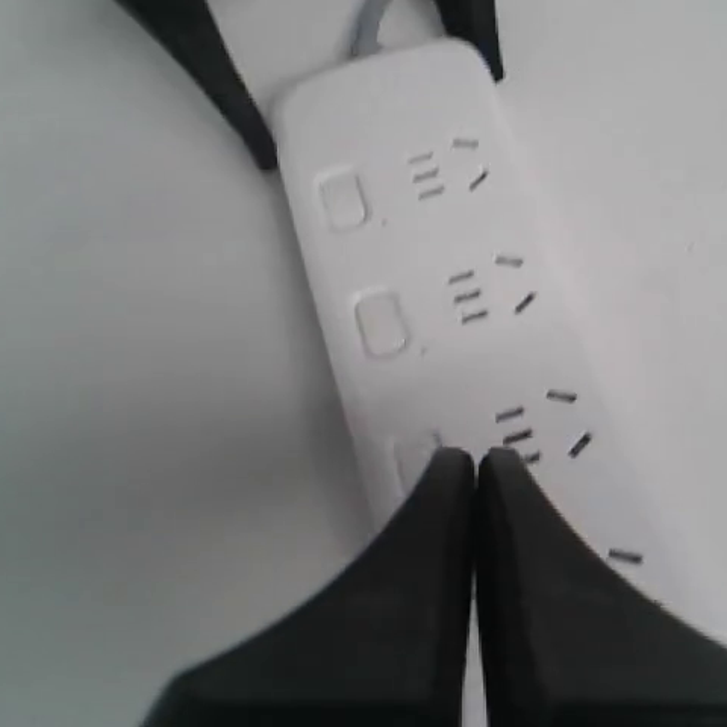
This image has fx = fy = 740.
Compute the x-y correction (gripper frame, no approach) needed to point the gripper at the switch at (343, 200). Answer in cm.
left 3.5 cm and up 3.4 cm

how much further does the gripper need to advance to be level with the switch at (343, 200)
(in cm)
11.5 cm

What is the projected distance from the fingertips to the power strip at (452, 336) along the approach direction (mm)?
85 mm

